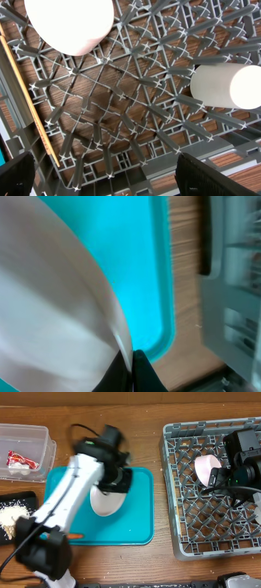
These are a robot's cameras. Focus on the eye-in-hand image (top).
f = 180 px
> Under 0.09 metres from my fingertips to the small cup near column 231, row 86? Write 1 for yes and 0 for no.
0
